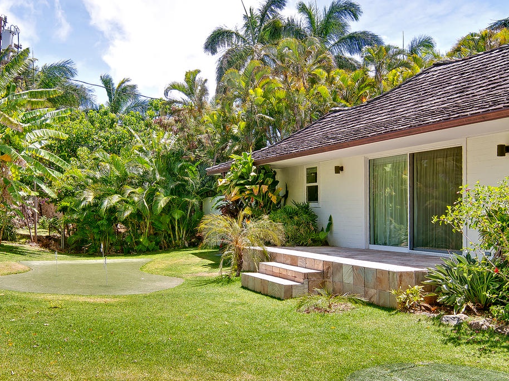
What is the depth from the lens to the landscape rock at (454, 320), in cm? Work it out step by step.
Opposite edges: (440, 321), (468, 318)
True size across the line of sight ~ 36.9 cm
Size in pixels = sqrt((468 - 440)**2 + (321 - 318)**2) = 28 px
Focal length ~ 480 px
Depth = focal length * true size / size in pixels = 480 * 36.9 / 28 = 632.6 cm
